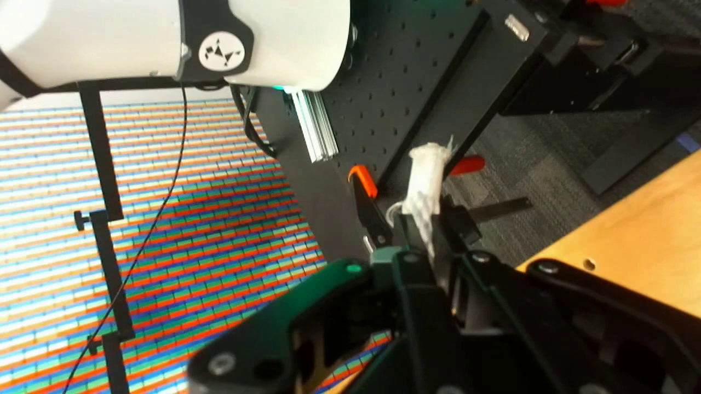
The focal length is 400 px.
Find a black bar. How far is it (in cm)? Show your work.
Position in the image: (98, 216)
Edges: (97, 210), (126, 338)
Span in pixels = sqrt((126 - 97)^2 + (338 - 210)^2) = 131 px
Real span ≈ 24.7 cm
Depth = focal length * real span / span in pixels = 400 * 24.7 / 131 = 75.4 cm
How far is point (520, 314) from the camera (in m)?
0.093
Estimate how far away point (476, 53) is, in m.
0.296
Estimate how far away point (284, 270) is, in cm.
125.7
